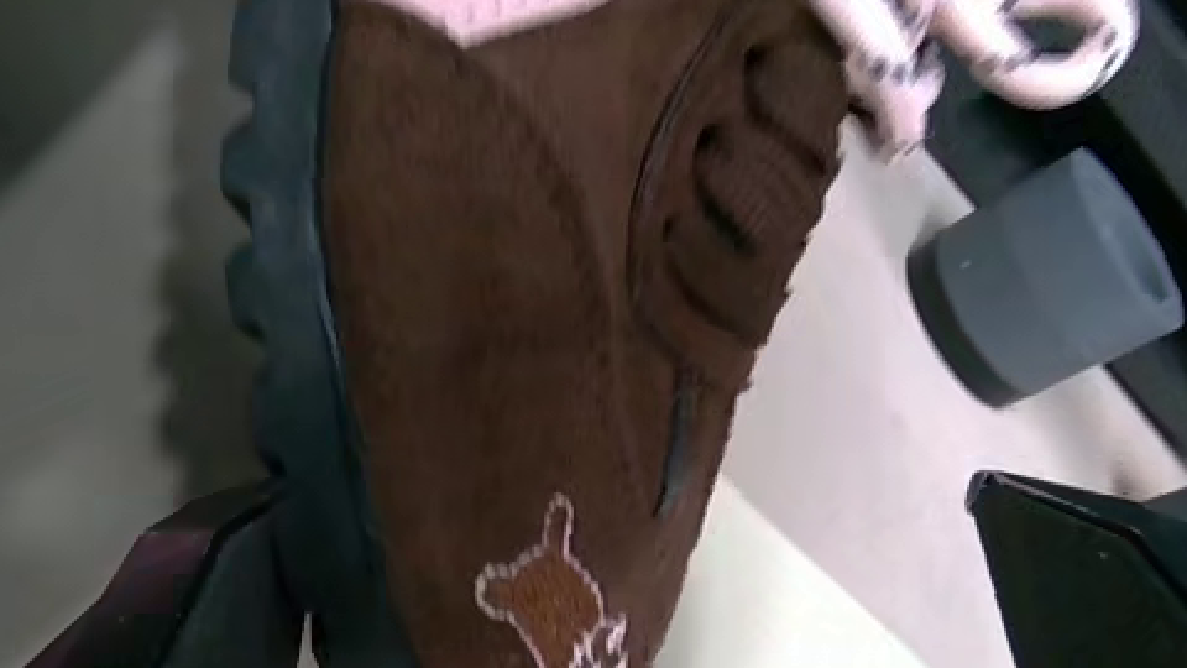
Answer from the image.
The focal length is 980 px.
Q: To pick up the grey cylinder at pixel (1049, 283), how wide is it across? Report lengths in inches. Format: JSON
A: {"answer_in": 3.1}
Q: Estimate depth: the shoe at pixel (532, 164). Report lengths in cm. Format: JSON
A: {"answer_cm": 9.1}
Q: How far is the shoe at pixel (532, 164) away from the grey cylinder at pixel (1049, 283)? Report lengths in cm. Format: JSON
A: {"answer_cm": 23.9}
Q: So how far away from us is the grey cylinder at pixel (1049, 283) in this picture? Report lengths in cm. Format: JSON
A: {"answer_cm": 28.2}
